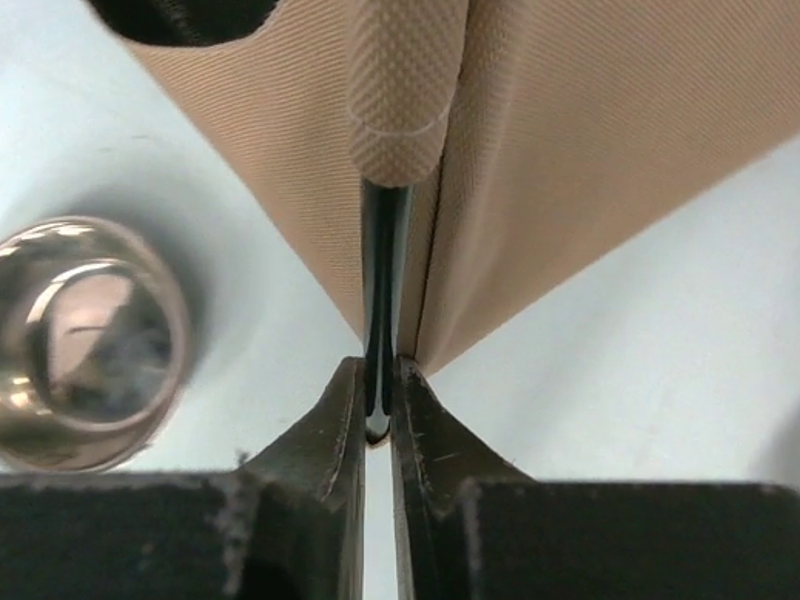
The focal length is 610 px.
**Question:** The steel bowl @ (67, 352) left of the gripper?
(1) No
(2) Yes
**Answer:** (2)

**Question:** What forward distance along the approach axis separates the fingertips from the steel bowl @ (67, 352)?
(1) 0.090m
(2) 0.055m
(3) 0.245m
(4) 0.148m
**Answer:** (1)

